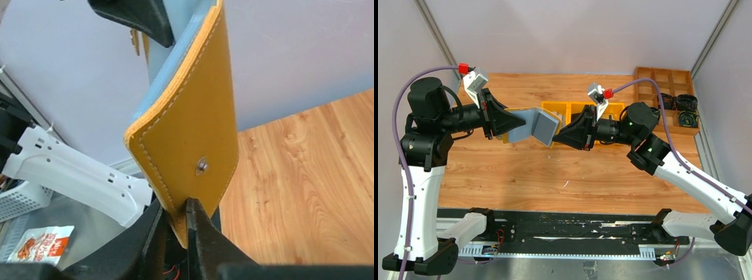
The lateral shift required before the jaws line up with the card holder at column 188, row 139 is 4 millimetres to the right.
The camera sees the card holder at column 188, row 139 at a depth of 134 millimetres.
